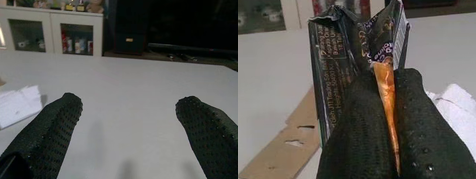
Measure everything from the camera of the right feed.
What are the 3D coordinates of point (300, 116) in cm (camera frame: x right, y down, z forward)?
(-6.4, 3.0, 31.0)

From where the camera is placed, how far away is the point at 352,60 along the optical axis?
12.1cm

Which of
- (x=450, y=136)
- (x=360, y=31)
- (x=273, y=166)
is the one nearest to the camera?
(x=450, y=136)

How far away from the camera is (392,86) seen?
0.083 meters

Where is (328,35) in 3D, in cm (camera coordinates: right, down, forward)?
(-1.4, -2.6, 12.7)

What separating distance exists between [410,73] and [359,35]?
0.040 meters

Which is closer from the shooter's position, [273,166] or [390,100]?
[390,100]

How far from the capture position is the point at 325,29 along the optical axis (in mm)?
129

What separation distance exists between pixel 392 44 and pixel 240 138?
0.240 metres

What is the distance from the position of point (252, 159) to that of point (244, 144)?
0.088ft

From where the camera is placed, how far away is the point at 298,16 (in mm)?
1089

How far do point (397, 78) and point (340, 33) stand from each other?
0.168 feet

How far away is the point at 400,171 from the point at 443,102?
0.156 metres

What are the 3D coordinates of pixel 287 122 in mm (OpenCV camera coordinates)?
(-76, 35, 304)

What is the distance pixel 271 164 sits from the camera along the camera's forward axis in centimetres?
25.3

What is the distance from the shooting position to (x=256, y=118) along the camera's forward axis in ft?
1.047

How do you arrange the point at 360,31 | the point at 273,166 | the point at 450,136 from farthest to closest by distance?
1. the point at 273,166
2. the point at 360,31
3. the point at 450,136

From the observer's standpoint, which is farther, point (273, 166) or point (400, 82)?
point (273, 166)

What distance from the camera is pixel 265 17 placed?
3.706ft

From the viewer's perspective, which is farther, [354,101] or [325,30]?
[325,30]

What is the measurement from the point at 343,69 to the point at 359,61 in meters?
0.011

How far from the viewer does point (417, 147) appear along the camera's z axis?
0.205ft

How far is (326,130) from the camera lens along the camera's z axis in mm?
120
